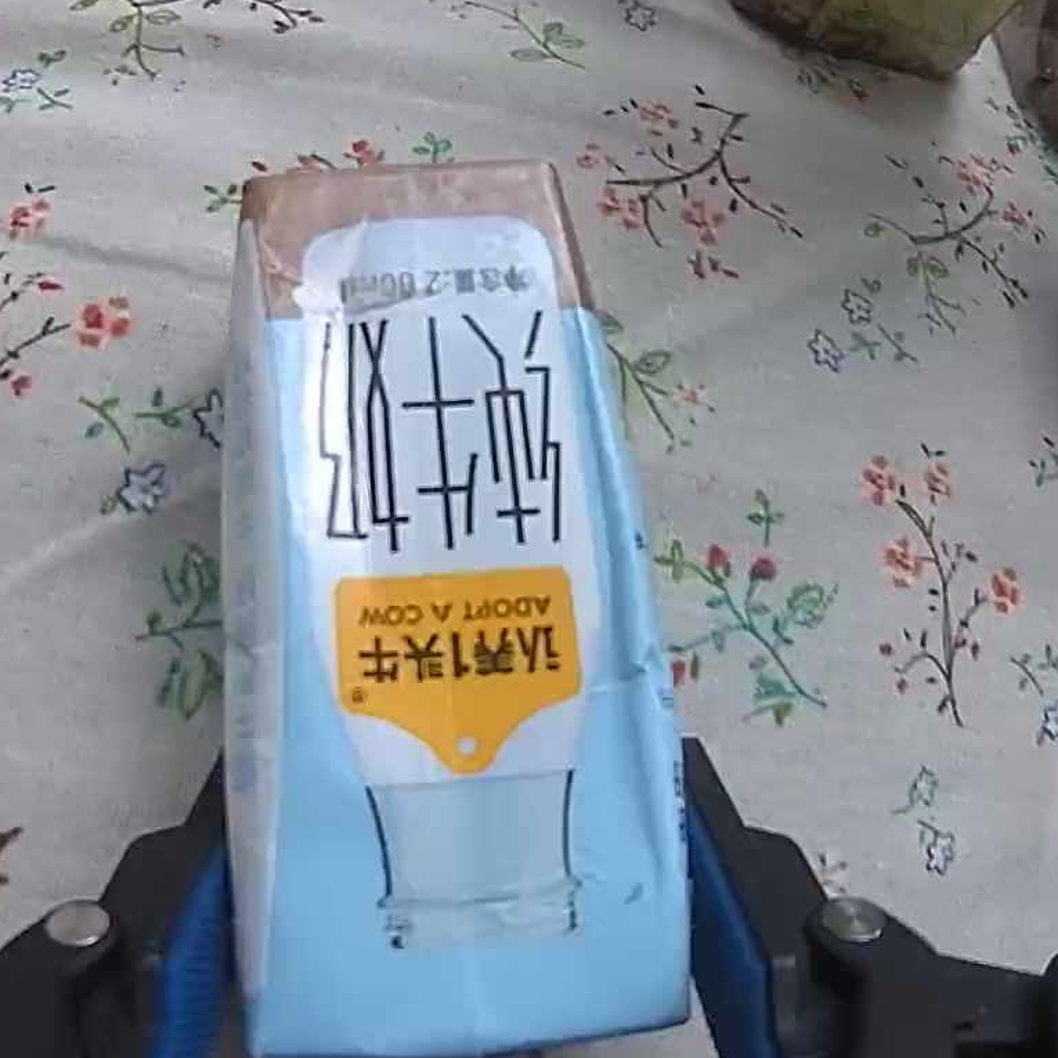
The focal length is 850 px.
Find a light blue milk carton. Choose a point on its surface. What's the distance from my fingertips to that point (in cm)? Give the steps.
Where the fingertips would meet: at (458, 768), depth ≈ 13.1 cm
Light blue milk carton: at (454, 747), depth ≈ 8.4 cm
Ahead = object depth - fingertip depth = 8.4 - 13.1 = -4.7 cm
Right of the fingertips ≈ 0.0 cm
Down from the fingertips ≈ -1.4 cm
Straight-line distance = √(ahead² + right² + down²) = √((-4.7)² + 0.0² + (-1.4)²) = 4.9 cm
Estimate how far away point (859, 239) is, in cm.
18.3
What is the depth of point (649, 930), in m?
0.08
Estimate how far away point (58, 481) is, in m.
0.13
